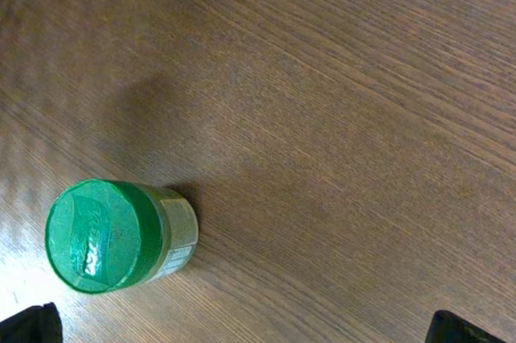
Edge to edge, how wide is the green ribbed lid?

6.9 cm

